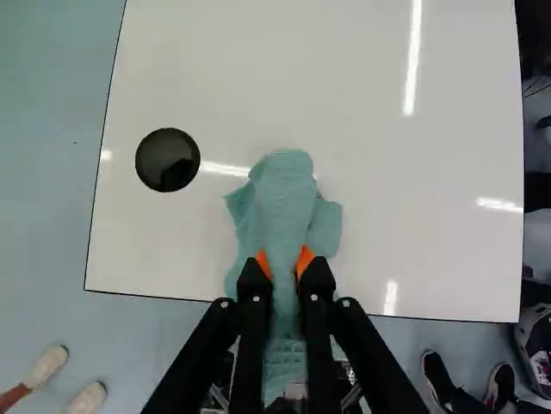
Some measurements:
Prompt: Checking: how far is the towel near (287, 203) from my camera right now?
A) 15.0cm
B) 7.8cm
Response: A

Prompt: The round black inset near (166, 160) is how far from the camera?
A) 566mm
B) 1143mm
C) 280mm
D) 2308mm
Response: C

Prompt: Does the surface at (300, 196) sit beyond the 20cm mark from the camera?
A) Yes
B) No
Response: B

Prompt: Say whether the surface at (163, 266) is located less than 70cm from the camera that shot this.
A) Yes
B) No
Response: A

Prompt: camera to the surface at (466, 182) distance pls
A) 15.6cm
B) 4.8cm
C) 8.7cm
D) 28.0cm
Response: D

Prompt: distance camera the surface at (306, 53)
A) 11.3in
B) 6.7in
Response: A

